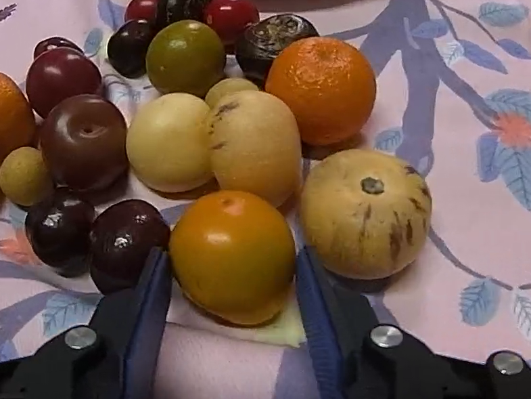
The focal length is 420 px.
<question>Keeping the striped yellow melon visible while masking the small orange seen at (235, 253), from which side of the image should a card slide in: right or left?
a) left
b) right</question>
<answer>a</answer>
<question>A vertical line starts at the photo's centre and slides sideways. To cross the striped yellow melon before reaching a side edge, which way should it slide, left or right?
a) left
b) right</question>
<answer>b</answer>
